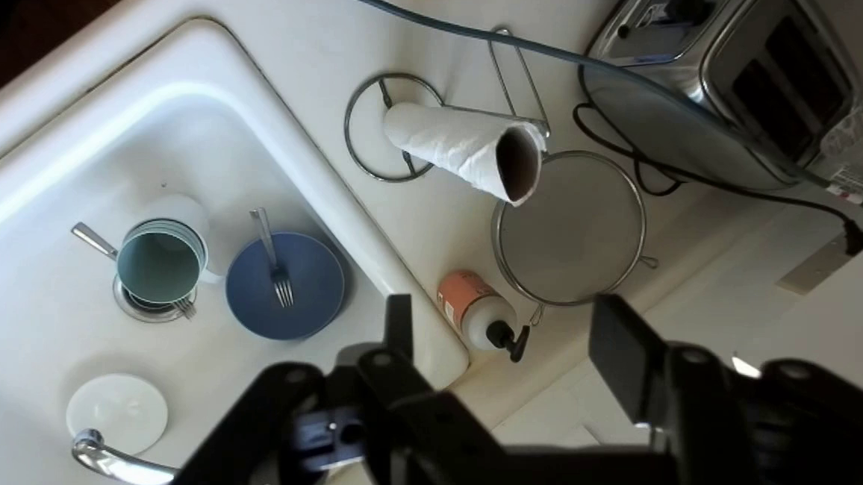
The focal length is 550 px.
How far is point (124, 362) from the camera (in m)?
0.842
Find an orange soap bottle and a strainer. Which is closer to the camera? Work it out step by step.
Orange soap bottle: pixel (468, 305), depth ≈ 65.5 cm
Strainer: pixel (572, 231), depth ≈ 74.8 cm
Depths: 65.5 < 74.8
Closer to the camera: orange soap bottle
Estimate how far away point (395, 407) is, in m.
0.099
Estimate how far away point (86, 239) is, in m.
0.772
